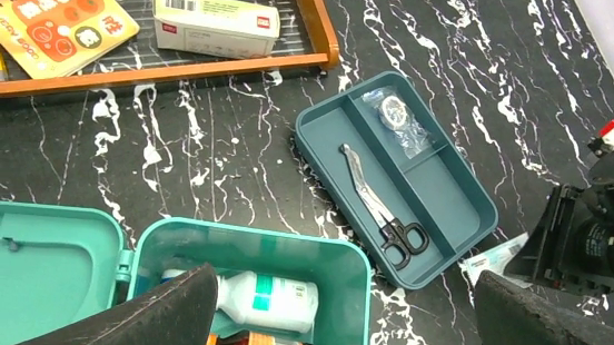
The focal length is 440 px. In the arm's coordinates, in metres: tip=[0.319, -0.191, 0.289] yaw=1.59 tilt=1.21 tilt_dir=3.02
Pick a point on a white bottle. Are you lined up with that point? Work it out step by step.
White bottle: pixel (260, 299)
Going straight down, the gripper lands at: (244, 330)
Gap right in the image ≈ 0.009 m
Gap up in the image ≈ 0.024 m
Image right, in the arm's axes = (cos(yaw), sin(yaw)) = (cos(1.59), sin(1.59)) = (-0.019, 1.000)
Image up, in the arm's axes = (-sin(yaw), cos(yaw)) = (-1.000, -0.019)
Move = gap right × image right + gap up × image up = 0.009 × (-0.019, 1.000) + 0.024 × (-1.000, -0.019) = (-0.024, 0.009) m
Target = tip + move = (0.319, -0.191) + (-0.024, 0.009) = (0.295, -0.182) m
Length of the move = √((-0.024)² + 0.009²) = 0.026 m
Lined up (within 0.02 m)? 0.026 ≥ 0.02, so no
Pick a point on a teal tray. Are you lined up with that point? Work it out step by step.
Teal tray: pixel (431, 188)
Going straight down, the gripper lands at: (244, 330)
Gap right in the image ≈ 0.201 m
Gap up in the image ≈ 0.167 m
Image right, in the arm's axes = (cos(yaw), sin(yaw)) = (cos(1.59), sin(1.59)) = (-0.019, 1.000)
Image up, in the arm's axes = (-sin(yaw), cos(yaw)) = (-1.000, -0.019)
Move = gap right × image right + gap up × image up = 0.201 × (-0.019, 1.000) + 0.167 × (-1.000, -0.019) = (-0.171, 0.198) m
Target = tip + move = (0.319, -0.191) + (-0.171, 0.198) = (0.148, 0.007) m
Length of the move = √((-0.171)² + 0.198²) = 0.262 m
Lined up (within 0.02 m)? 0.262 ≥ 0.02, so no
